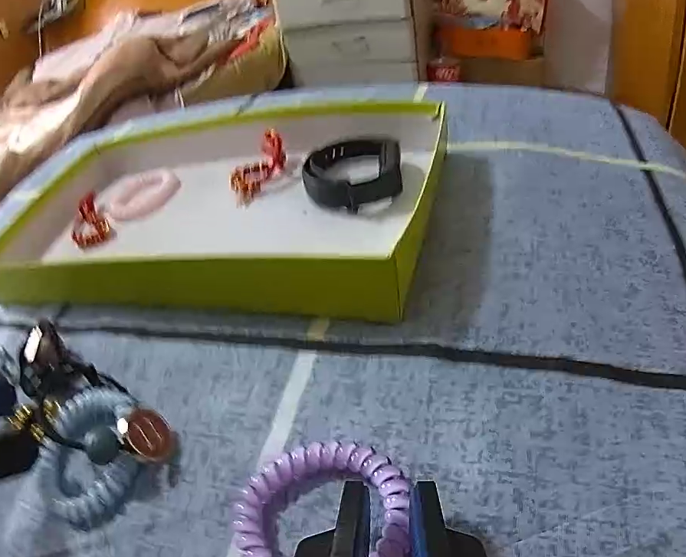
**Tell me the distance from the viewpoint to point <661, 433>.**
around 121 mm

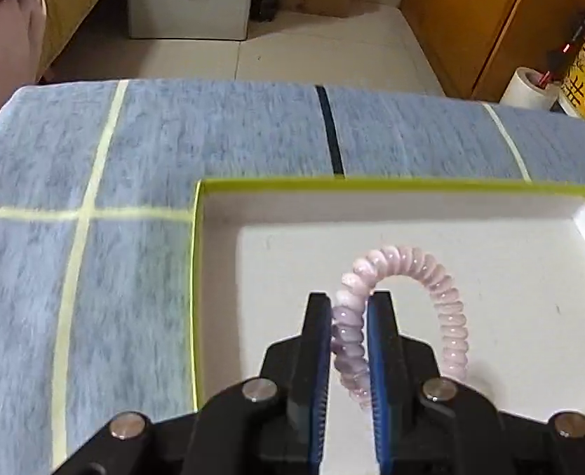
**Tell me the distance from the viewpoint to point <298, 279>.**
around 228 mm

